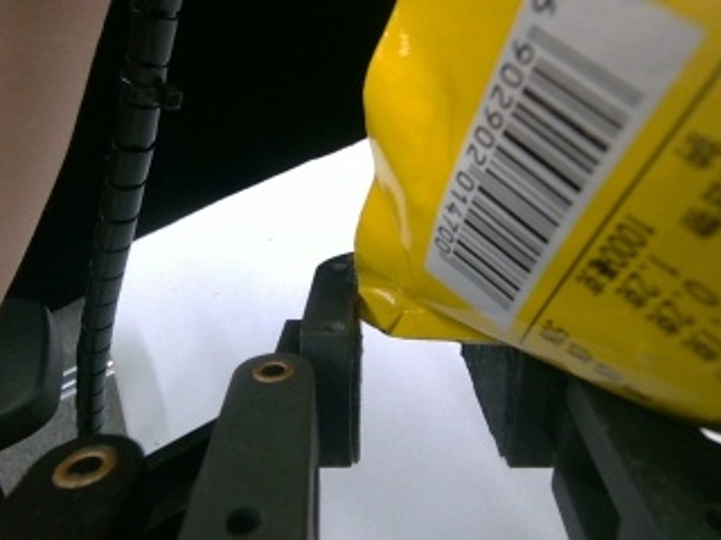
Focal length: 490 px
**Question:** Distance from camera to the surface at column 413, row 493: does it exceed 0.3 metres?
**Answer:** No.

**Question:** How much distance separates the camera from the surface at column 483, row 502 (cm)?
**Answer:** 19.6 centimetres.

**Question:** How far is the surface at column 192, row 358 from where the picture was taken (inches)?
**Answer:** 10.8 inches.

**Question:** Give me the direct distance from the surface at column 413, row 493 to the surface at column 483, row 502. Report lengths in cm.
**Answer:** 2.9 centimetres.

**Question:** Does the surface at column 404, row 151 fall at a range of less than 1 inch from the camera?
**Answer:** No.

